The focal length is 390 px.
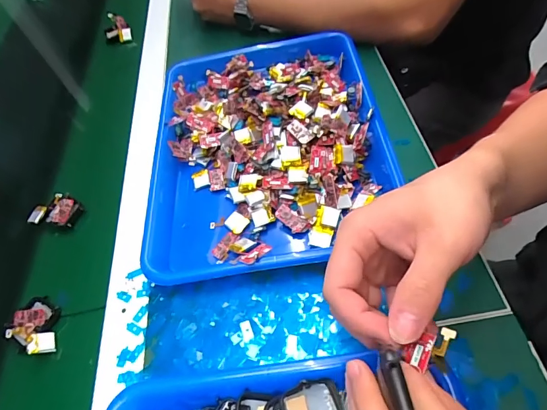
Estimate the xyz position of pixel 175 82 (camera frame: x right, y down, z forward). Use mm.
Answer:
(-128, -160, 503)

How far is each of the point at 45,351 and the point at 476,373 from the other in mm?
353

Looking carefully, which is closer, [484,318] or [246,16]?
[484,318]

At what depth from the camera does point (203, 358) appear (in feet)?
1.038

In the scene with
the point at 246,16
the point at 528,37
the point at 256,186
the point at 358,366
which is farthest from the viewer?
the point at 528,37

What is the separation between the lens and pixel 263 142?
40.8cm

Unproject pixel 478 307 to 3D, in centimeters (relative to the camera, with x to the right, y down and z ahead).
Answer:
(16.2, 8.1, 30.6)

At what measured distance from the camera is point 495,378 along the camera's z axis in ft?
0.899

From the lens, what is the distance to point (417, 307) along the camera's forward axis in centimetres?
19.6

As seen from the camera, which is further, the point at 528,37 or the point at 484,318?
the point at 528,37

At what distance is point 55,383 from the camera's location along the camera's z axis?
0.390 m

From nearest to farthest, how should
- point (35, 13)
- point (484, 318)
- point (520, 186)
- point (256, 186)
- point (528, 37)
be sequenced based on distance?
1. point (520, 186)
2. point (484, 318)
3. point (256, 186)
4. point (528, 37)
5. point (35, 13)

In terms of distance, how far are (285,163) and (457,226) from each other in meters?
0.203

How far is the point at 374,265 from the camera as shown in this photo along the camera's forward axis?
236mm

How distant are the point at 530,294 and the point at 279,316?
245 mm

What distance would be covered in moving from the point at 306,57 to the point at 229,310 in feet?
1.119

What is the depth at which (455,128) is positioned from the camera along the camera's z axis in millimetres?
715

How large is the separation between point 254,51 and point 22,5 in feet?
2.659

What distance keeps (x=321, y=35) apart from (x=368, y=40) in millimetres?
65

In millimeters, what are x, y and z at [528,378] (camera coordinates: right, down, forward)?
(181, 123, 273)

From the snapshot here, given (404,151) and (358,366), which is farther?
(404,151)

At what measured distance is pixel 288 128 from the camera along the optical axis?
1.304 ft

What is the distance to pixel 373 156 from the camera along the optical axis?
1.331ft
